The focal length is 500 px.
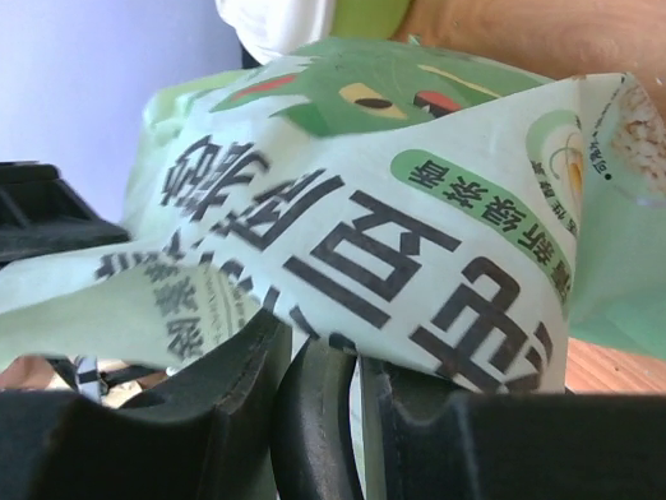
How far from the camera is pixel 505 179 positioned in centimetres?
11.8

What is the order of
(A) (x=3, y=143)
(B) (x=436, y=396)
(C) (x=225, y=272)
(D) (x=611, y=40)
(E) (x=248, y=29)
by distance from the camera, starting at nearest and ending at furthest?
(B) (x=436, y=396), (C) (x=225, y=272), (D) (x=611, y=40), (E) (x=248, y=29), (A) (x=3, y=143)

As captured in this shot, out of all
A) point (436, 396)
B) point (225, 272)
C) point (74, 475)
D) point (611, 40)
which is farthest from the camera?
point (611, 40)

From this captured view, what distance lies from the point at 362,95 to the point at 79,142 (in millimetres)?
681

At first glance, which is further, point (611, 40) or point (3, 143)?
point (3, 143)

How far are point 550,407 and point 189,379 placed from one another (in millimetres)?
66

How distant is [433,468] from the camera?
0.131 ft

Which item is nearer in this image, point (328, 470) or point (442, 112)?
point (328, 470)

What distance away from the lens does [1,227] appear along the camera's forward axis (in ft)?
0.681

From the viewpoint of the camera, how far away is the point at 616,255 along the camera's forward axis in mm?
182

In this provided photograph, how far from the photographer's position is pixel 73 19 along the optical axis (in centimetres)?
64.4

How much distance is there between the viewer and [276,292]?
99mm

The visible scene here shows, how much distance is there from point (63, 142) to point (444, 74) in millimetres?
685

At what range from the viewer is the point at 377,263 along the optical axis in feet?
0.327

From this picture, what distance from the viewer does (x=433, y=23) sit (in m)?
0.341

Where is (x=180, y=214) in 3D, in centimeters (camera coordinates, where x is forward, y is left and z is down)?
(13.9, 4.2, -1.0)

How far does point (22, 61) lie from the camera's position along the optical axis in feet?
2.123

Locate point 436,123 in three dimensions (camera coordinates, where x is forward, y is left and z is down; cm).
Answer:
(13.0, -2.8, -3.4)

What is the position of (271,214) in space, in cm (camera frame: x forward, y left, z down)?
(11.3, 1.4, -0.8)

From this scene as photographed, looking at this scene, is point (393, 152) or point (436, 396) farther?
point (393, 152)

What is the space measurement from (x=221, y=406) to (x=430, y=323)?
0.134 feet

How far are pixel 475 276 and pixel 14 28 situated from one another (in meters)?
0.739

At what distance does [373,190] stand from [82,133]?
2.374 feet
